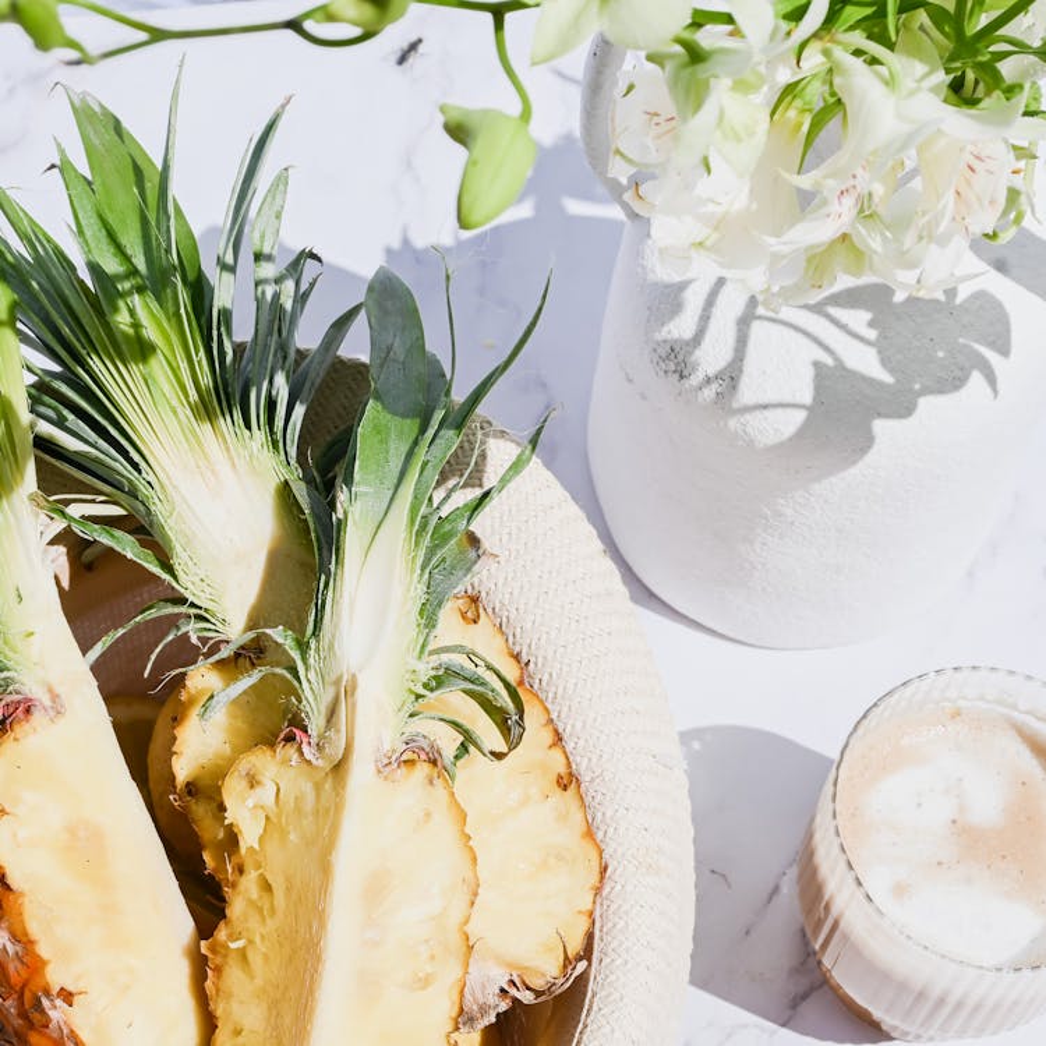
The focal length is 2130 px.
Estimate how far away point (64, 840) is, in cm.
69.8
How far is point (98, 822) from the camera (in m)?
0.704
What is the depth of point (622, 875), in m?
0.748
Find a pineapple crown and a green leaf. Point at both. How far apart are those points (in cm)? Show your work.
Pineapple crown: pixel (399, 544), depth ≈ 69.8 cm
Green leaf: pixel (389, 398), depth ≈ 69.7 cm
Gap across the image ≈ 4.8 cm
Depth gap = 69.8 - 69.7 = 0.1 cm
Distance = sqrt(gap across the image^2 + depth gap^2) = sqrt(4.8^2 + 0.1^2) = 4.8 cm
